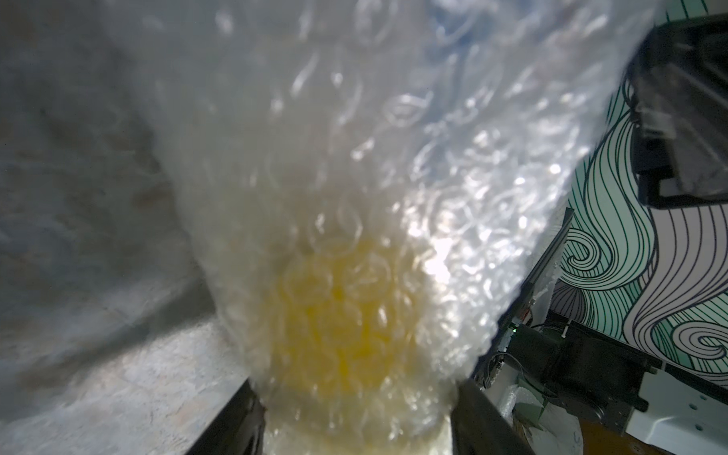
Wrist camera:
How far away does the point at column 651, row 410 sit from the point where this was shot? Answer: I'd say 29.0 cm.
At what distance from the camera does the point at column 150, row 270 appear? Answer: Its depth is about 8.4 cm.
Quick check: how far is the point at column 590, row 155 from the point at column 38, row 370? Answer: Looks like 66.2 cm.
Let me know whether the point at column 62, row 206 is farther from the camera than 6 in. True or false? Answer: False.
